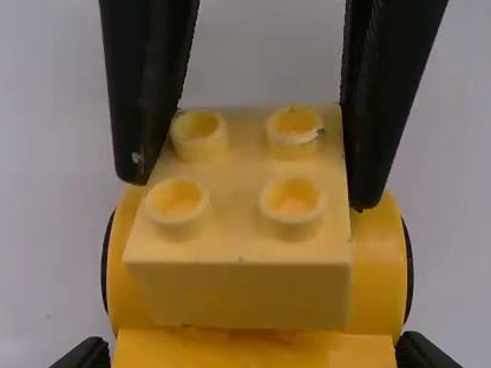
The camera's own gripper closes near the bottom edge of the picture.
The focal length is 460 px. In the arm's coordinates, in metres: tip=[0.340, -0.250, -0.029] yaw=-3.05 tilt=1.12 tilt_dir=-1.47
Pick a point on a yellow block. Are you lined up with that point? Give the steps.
Yellow block: at (237, 243)
Where the gripper would land if lowered vertically: (252, 361)
Error right in the image ≈ -0.001 m
Error up in the image ≈ 0.004 m
Image right, in the arm's axes = (cos(yaw), sin(yaw)) = (cos(-3.05), sin(-3.05)) = (-0.996, -0.091)
Image up, in the arm's axes = (-sin(yaw), cos(yaw)) = (0.091, -0.996)
Move = error right × image right + error up × image up = -0.001 × (-0.996, -0.091) + 0.004 × (0.091, -0.996) = (0.001, -0.004) m
Target = tip + move = (0.340, -0.250) + (0.001, -0.004) = (0.341, -0.254) m
Distance to move = √(0.001² + (-0.004)²) = 0.004 m
Lined up (within 0.02 m)? 0.004 < 0.02, so yes
